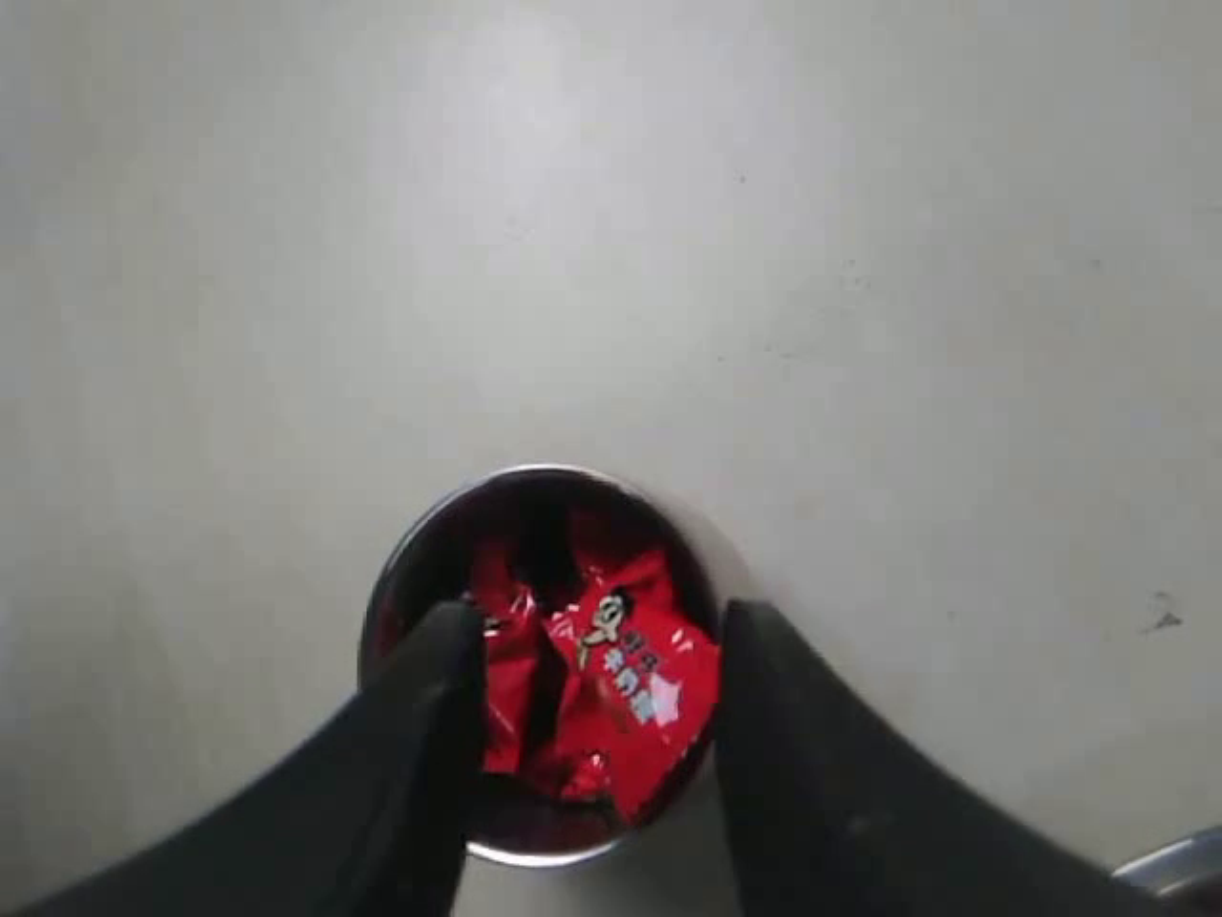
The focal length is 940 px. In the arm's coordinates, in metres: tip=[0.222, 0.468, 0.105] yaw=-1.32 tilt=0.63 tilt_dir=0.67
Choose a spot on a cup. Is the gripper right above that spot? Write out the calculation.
Cup: pixel (537, 476)
Where the gripper would land: (678, 656)
Offset right in the picture ≈ -0.025 m
Offset up in the picture ≈ 0.031 m
Picture right, in the arm's axes = (cos(yaw), sin(yaw)) = (cos(-1.32), sin(-1.32)) = (0.248, -0.969)
Picture up, in the arm's axes = (-sin(yaw), cos(yaw)) = (0.969, 0.248)
Move = offset right × picture right + offset up × picture up = -0.025 × (0.248, -0.969) + 0.031 × (0.969, 0.248) = (0.024, 0.032) m
New position = tip + move = (0.222, 0.468) + (0.024, 0.032) = (0.246, 0.500) m
Distance to move = √(0.024² + 0.032²) = 0.040 m
Lined up (within 0.02 m)? 0.040 ≥ 0.02, so no
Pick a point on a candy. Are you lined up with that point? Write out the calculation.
Candy: pixel (634, 694)
Where the gripper would land: (678, 656)
Offset right in the picture ≈ -0.008 m
Offset up in the picture ≈ -0.006 m
Picture right, in the arm's axes = (cos(yaw), sin(yaw)) = (cos(-1.32), sin(-1.32)) = (0.248, -0.969)
Picture up, in the arm's axes = (-sin(yaw), cos(yaw)) = (0.969, 0.248)
Move = offset right × picture right + offset up × picture up = -0.008 × (0.248, -0.969) + (-0.006) × (0.969, 0.248) = (-0.008, 0.006) m
New position = tip + move = (0.222, 0.468) + (-0.008, 0.006) = (0.214, 0.474) m
Distance to move = √((-0.008)² + 0.006²) = 0.010 m
Lined up (within 0.02 m)? 0.010 < 0.02, so yes
